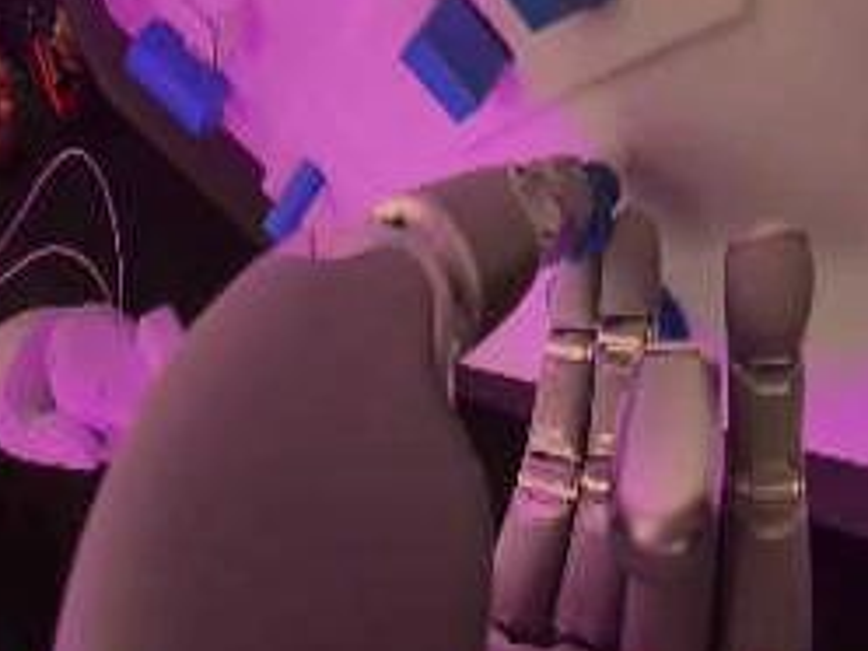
1. What is the distance between the camera and the small blue block at 456,50? [metres]
0.103 m
2. Let's figure out how wide the small blue block at 456,50 is. [metres]
0.019 m
